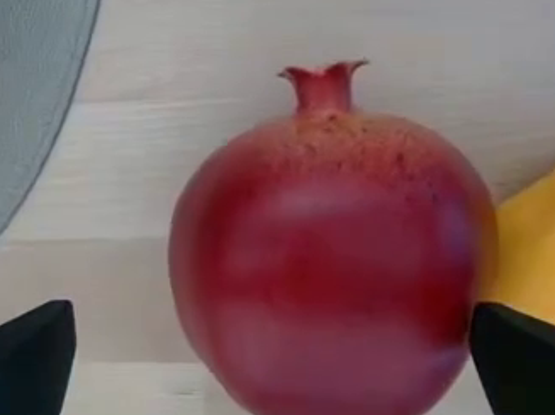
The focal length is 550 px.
Prompt: Tell me which of pixel column 235, row 192 and pixel column 292, row 19 is more distant from the lens. Reply in plain English.
Response: Pixel column 292, row 19, by depth.

Prompt: Tell me which of pixel column 211, row 292 and pixel column 24, row 58 is more distant from the lens. Reply in plain English.
Response: Pixel column 24, row 58, by depth.

Prompt: Tell me which of pixel column 292, row 285 and pixel column 477, row 153 is more distant from the lens. Reply in plain English.
Response: Pixel column 477, row 153, by depth.

Prompt: How far off is pixel column 274, row 168 from whoever took this picture? Reply in plain English.
Response: Maybe 112 mm.

